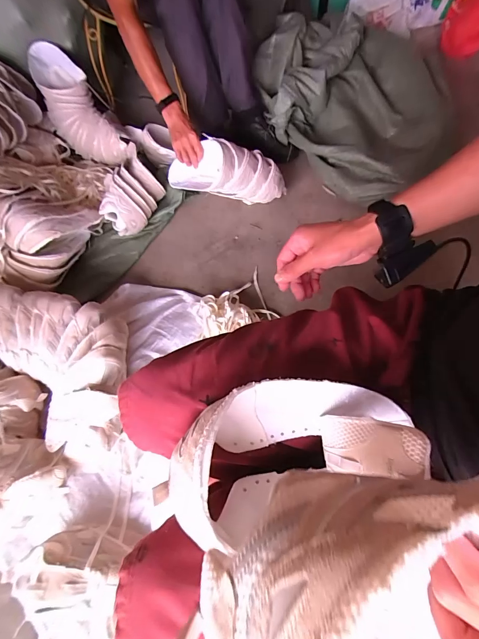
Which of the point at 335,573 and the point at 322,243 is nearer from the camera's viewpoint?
the point at 335,573

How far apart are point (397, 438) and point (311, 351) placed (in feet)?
0.40

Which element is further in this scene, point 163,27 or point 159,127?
point 159,127

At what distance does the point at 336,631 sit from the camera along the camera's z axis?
112 mm

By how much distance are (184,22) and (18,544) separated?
139.8 centimetres

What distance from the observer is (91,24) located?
1.13 metres

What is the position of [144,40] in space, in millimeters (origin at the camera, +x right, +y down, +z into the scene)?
(-259, -758, 890)

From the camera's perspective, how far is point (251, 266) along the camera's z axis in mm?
1010

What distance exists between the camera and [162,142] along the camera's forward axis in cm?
118.4

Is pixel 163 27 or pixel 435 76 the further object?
pixel 435 76

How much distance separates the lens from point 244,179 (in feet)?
3.33

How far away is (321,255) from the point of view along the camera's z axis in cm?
40.9

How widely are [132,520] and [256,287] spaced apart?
64.7cm

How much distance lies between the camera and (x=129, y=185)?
3.240 feet

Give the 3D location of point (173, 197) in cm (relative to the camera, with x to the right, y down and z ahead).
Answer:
(-22.3, -40.8, 110.2)

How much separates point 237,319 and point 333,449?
555mm

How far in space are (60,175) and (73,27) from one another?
542 millimetres

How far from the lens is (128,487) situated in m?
0.73

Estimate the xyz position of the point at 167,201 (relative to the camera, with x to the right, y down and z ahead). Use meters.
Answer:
(-0.244, -0.398, 1.111)

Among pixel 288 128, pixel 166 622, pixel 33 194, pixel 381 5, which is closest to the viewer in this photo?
pixel 166 622

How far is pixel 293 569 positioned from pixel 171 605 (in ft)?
0.68

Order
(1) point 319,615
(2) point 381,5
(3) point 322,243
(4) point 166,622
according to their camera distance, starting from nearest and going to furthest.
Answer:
(1) point 319,615 → (4) point 166,622 → (3) point 322,243 → (2) point 381,5

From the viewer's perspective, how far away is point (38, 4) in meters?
1.05
